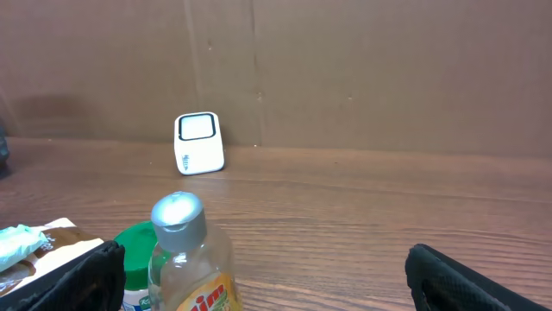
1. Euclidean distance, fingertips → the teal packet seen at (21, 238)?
36.2 centimeters from the fingertips.
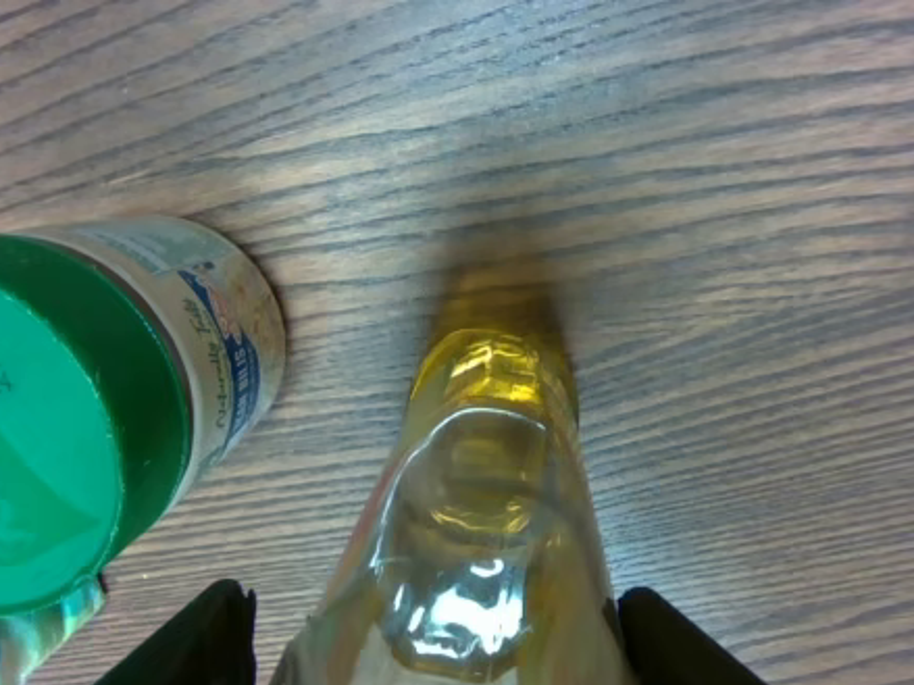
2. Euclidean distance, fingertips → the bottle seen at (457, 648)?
2.0 centimeters from the fingertips.
